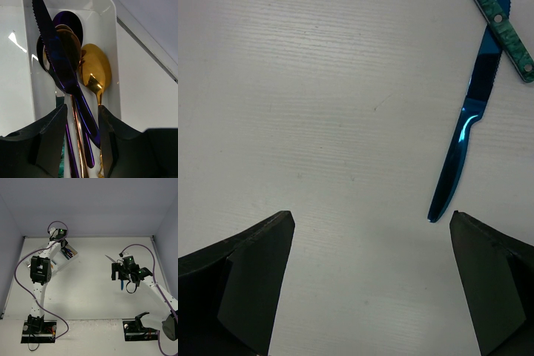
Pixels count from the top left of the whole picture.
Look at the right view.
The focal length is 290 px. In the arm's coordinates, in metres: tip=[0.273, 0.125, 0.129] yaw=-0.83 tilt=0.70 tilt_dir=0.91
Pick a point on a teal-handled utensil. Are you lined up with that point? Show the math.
Teal-handled utensil: pixel (511, 40)
Where the gripper would land, going straight down: (390, 177)
Offset right in the picture: about 0.098 m
Offset up in the picture: about 0.114 m
Picture right, in the arm's axes = (cos(yaw), sin(yaw)) = (cos(-0.83), sin(-0.83)) = (0.675, -0.738)
Picture up, in the arm's axes = (-sin(yaw), cos(yaw)) = (0.738, 0.675)
Move = offset right * picture right + offset up * picture up = 0.098 * (0.675, -0.738) + 0.114 * (0.738, 0.675) = (0.150, 0.005) m
New position = tip + move = (0.273, 0.125) + (0.150, 0.005) = (0.423, 0.130) m
Distance to move = sqrt(0.150^2 + 0.005^2) = 0.150 m
Lined up (within 0.02 m)? 0.150 >= 0.02, so no
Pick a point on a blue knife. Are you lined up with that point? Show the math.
Blue knife: pixel (461, 144)
Where the gripper would land, going straight down: (390, 177)
Offset right in the picture: about 0.063 m
Offset up in the picture: about 0.030 m
Picture right, in the arm's axes = (cos(yaw), sin(yaw)) = (cos(-0.83), sin(-0.83)) = (0.675, -0.738)
Picture up, in the arm's axes = (-sin(yaw), cos(yaw)) = (0.738, 0.675)
Move = offset right * picture right + offset up * picture up = 0.063 * (0.675, -0.738) + 0.030 * (0.738, 0.675) = (0.065, -0.026) m
New position = tip + move = (0.273, 0.125) + (0.065, -0.026) = (0.338, 0.099) m
Distance to move = sqrt(0.065^2 + (-0.026)^2) = 0.070 m
Lined up (within 0.02 m)? 0.070 >= 0.02, so no
